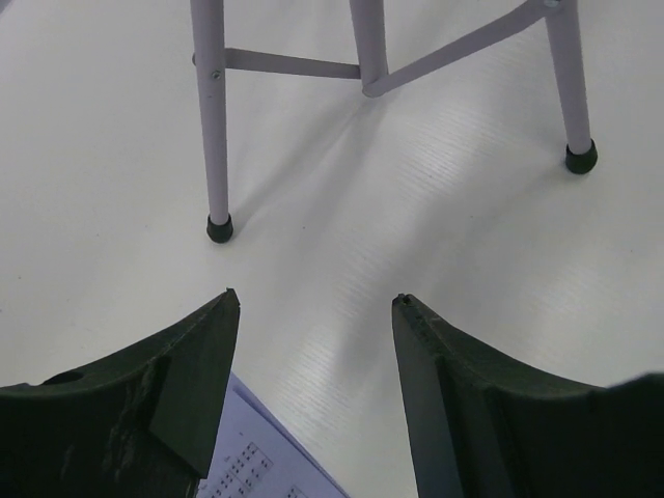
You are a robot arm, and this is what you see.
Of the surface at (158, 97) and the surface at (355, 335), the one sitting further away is the surface at (158, 97).
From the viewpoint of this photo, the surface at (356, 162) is 0.322 m away.
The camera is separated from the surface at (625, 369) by 0.267 m.
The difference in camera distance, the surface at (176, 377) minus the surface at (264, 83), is -0.257 m.
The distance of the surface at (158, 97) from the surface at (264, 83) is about 0.099 m.
